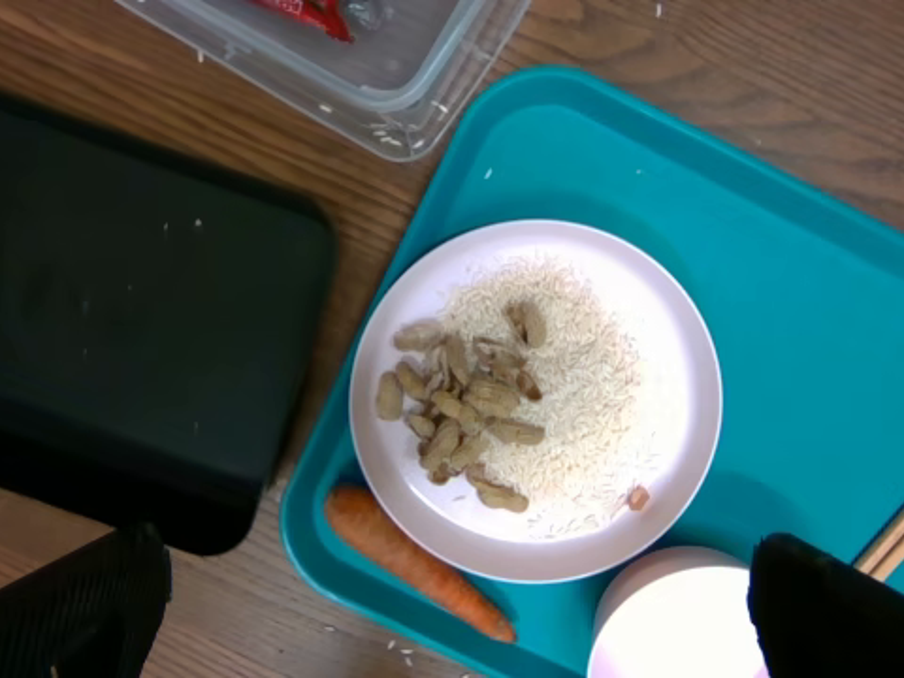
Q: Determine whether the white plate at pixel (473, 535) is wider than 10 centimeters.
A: yes
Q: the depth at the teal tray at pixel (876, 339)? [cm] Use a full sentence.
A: The teal tray at pixel (876, 339) is at a depth of 31.6 centimeters.
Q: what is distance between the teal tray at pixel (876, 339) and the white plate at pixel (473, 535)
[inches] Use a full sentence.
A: distance from the teal tray at pixel (876, 339) to the white plate at pixel (473, 535) is roughly 9.3 inches
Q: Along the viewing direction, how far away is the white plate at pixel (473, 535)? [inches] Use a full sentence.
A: The distance between the lens and the white plate at pixel (473, 535) is 13.0 inches.
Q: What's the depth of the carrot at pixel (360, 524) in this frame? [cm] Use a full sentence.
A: The camera sees the carrot at pixel (360, 524) at a depth of 31.3 centimeters.
